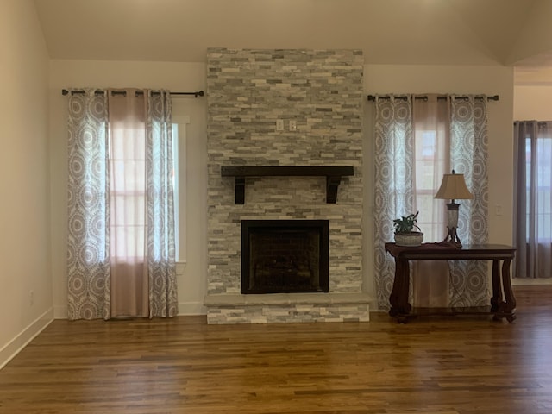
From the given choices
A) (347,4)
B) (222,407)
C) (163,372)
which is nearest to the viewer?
(222,407)

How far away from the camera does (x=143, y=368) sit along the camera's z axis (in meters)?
3.39

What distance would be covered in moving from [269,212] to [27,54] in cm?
265

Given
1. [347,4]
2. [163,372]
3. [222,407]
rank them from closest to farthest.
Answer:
[222,407] → [163,372] → [347,4]

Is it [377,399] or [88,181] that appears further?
[88,181]

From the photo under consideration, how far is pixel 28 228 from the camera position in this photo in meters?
4.06

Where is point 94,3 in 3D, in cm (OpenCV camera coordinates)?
(-168, -188, 423)

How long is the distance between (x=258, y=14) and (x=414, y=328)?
11.0 feet

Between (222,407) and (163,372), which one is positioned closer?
(222,407)

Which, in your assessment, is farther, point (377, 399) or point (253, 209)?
point (253, 209)

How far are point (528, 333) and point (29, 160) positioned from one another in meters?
4.80

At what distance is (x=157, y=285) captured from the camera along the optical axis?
471 cm

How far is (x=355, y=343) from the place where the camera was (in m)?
3.94

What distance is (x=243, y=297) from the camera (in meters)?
4.61

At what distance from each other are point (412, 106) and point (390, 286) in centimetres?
195

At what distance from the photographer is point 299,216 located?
477 centimetres

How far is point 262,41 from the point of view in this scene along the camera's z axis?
4629 millimetres

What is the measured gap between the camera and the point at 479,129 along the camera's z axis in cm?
494

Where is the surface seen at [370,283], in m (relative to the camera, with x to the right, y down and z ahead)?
(1.03, 0.83, 4.98)

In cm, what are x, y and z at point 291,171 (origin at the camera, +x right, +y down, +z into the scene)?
(15, -36, 455)

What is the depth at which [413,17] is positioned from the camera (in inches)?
177

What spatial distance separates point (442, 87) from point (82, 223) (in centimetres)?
408

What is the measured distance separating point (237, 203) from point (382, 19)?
2331mm
